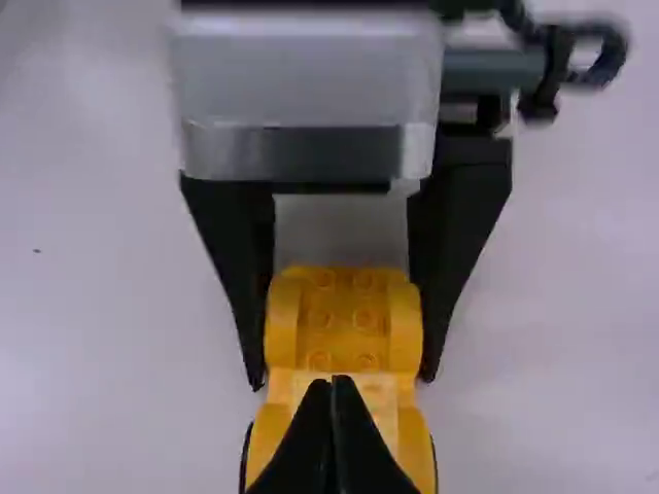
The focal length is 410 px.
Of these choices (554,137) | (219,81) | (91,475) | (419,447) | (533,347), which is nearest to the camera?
(219,81)

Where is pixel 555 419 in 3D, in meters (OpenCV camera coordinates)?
(0.084, 0.063, 0.150)

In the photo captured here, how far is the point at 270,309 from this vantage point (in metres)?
0.137

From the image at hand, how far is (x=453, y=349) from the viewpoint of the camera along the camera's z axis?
0.537 ft

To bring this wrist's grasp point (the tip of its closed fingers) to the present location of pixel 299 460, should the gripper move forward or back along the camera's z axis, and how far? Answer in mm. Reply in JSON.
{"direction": "back", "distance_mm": 37}

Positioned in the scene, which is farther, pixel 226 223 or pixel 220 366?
pixel 220 366

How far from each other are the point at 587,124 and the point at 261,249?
0.203 metres

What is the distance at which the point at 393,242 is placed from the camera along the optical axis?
0.189 meters

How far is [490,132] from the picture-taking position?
12.2 centimetres

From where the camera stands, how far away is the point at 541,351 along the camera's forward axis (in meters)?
0.163

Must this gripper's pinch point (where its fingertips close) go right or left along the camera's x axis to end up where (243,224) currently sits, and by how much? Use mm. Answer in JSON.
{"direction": "left", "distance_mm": 27}

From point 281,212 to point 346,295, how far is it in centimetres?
7.2

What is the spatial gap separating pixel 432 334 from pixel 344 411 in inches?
2.99

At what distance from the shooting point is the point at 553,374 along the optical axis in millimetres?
158

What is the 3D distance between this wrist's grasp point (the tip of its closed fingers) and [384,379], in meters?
0.040

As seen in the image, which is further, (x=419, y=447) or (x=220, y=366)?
(x=220, y=366)

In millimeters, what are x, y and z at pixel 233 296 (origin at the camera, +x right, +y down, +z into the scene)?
(-32, 15, 133)

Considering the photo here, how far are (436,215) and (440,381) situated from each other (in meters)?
0.069

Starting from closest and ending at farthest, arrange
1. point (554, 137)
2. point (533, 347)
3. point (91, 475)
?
point (91, 475) → point (533, 347) → point (554, 137)

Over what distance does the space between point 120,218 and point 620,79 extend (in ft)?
0.975

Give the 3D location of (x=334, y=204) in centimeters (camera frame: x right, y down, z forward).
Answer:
(0.2, -2.4, 20.1)

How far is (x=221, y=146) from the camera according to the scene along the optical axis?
9.4 centimetres

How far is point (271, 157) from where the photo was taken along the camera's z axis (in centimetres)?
9.5

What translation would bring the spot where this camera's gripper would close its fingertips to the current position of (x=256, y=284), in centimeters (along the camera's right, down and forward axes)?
(-2.5, -2.4, 3.9)

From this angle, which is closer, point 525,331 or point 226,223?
point 226,223

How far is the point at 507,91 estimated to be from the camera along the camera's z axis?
0.115 metres

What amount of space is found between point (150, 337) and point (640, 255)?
0.221 metres
